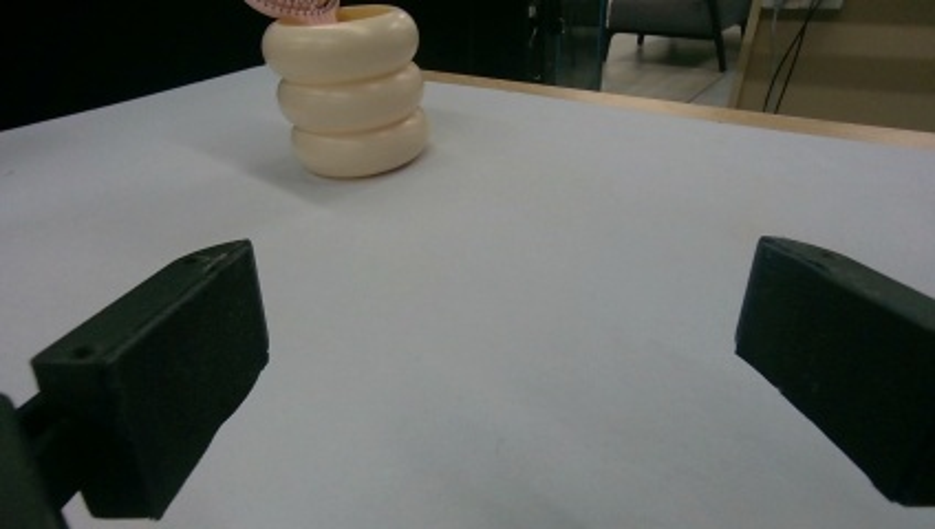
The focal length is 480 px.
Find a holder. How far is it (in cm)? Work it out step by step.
Pixel: (353, 91)
Opposite edges: (279, 98), (421, 82)
Apparent size = √((421 − 279)² + (98 − 82)²) = 143 px
True size ≈ 9.5 cm
Distance from the camera = focal length × true size ÷ apparent size = 480 × 9.5 ÷ 143 = 31.9 cm
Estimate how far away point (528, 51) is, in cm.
159.1
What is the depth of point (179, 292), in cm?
6.9
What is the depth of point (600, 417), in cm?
16.3
